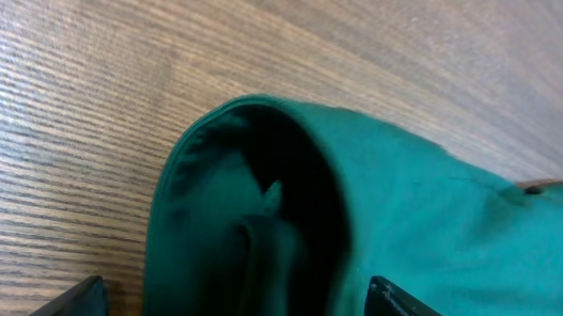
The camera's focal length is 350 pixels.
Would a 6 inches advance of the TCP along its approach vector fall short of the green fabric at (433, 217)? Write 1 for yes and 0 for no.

0

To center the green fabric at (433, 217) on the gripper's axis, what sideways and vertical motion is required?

96 millimetres to the right, then 23 millimetres down

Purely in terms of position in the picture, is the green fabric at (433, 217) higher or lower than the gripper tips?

higher

